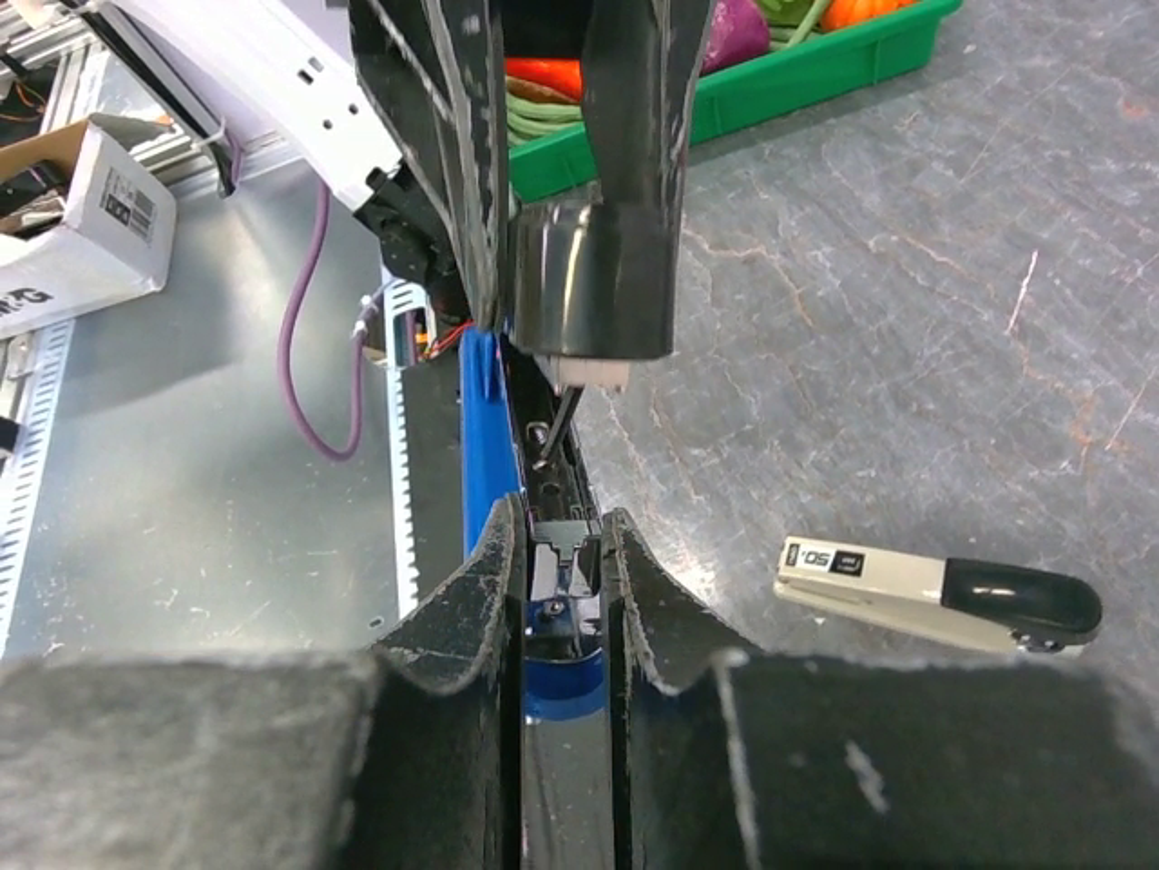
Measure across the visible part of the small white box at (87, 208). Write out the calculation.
Physical size ≈ 17.5 cm
Edges: (87, 120), (87, 310)
Size in pixels = 310 - 120 = 190 px
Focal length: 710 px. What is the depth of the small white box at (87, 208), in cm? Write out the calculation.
Distance = focal length · physical size / size in pixels = 710 · 17.5 / 190 = 65.4 cm
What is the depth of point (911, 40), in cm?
52.9
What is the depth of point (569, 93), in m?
0.558
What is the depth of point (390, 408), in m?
0.547
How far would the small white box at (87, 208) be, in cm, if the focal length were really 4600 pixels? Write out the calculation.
Distance = focal length · physical size / size in pixels = 4600 · 17.5 / 190 = 423.7 cm
